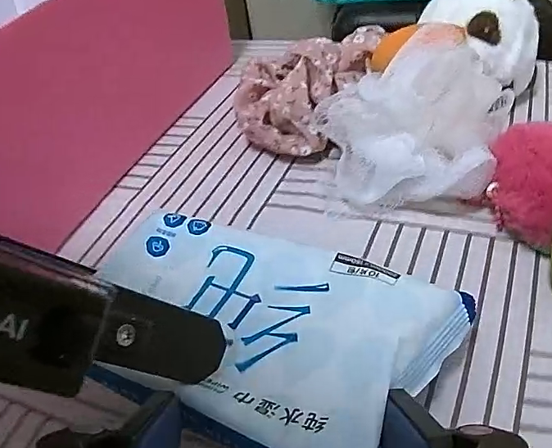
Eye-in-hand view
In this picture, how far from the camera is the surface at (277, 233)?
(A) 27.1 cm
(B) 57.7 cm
A
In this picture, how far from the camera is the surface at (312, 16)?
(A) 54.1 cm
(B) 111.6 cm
B
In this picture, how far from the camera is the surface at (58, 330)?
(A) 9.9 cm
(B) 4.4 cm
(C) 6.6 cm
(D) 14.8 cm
A
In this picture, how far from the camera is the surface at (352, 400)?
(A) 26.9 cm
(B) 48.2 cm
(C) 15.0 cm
C
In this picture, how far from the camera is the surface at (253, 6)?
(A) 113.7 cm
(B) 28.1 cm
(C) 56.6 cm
A
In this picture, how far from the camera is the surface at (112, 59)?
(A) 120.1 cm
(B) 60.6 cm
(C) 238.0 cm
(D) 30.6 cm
D
